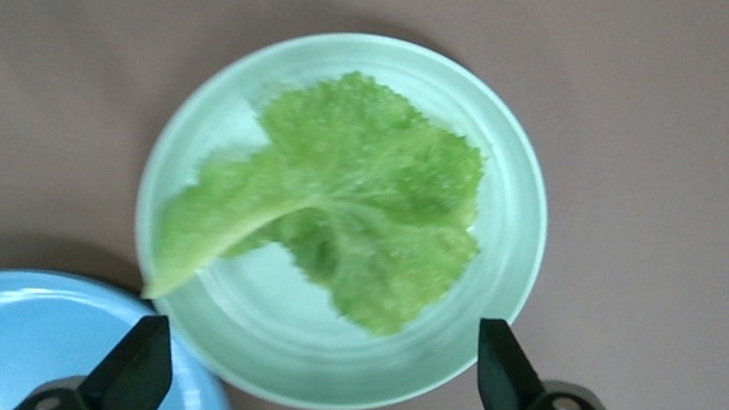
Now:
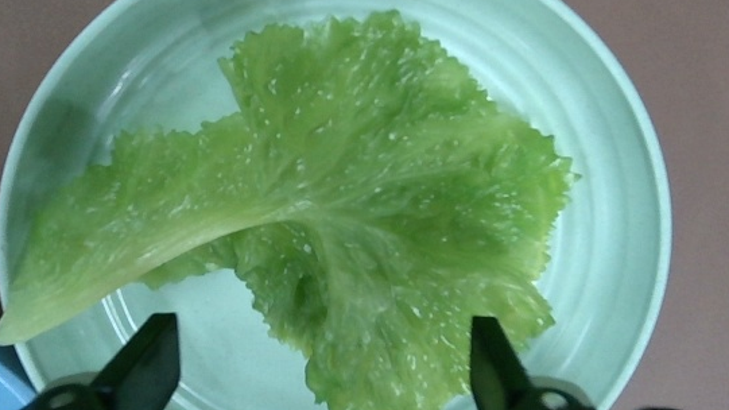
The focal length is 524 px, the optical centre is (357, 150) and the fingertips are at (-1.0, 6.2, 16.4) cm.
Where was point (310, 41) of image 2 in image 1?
[308, 97]
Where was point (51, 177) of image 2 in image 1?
[165, 198]
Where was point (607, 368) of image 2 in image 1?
[521, 277]
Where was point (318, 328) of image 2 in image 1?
[334, 271]
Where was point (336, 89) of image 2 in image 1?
[327, 123]
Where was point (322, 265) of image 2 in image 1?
[331, 232]
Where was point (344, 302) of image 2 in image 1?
[347, 252]
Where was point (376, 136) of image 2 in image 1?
[355, 149]
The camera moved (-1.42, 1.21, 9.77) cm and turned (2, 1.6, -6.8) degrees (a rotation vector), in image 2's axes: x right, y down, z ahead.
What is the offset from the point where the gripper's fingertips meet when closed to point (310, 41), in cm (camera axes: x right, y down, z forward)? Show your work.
Same point in image 1: (308, 97)
Lens distortion: small
Corrected for the turn = (308, 97) rotated by (-2, -1.6, 6.8) degrees = (299, 109)
Disparity in y = 109 - 41 = 68 px
Pixels from centre = 109 - 150 = -41 px
Depth = (focal length · move down - pixels from centre · move ahead) / disparity = (524 · 1.21 - (-41) · 9.77) / 68 = (634.04 - (-400.57)) / 68 = 1034.61 / 68 = 15.2 cm
Right of the camera = (x - centre x) · depth / focal length = (310 - 357) · 15.2 / 524 = -1.4 cm
Down from the camera = (y - centre y) · depth / focal length = (41 - 150) · 15.2 / 524 = -3.2 cm
From the fingertips = (right, down, depth) - fingertips = (-1.4, -3.2, 15.2) - (-1.0, 6.2, 16.4) = (-0.4, -9.4, -1.2) cm
Would the fingertips close on that exact spot? no
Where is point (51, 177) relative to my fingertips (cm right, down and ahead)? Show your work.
Same point in image 1: (165, 198)
Lens distortion: small
Corrected for the turn = (165, 198) rotated by (-2, -1.6, 6.8) degrees = (142, 193)
Disparity in x = 142 - 51 = 91 px
Pixels from centre = 142 - 357 = -215 px
Depth = (focal length · move right - pixels from centre · move ahead) / disparity = (524 · (-1.42) - (-215) · 9.77) / 91 = (-744.08 - (-2100.55)) / 91 = 1356.47 / 91 = 14.9 cm
Right of the camera = (x - centre x) · depth / focal length = (51 - 357) · 14.9 / 524 = -8.7 cm
Down from the camera = (y - centre y) · depth / focal length = (177 - 150) · 14.9 / 524 = 0.8 cm
From the fingertips = (right, down, depth) - fingertips = (-8.7, 0.8, 14.9) - (-1.0, 6.2, 16.4) = (-7.7, -5.4, -1.5) cm
Would the fingertips close on that exact spot? no
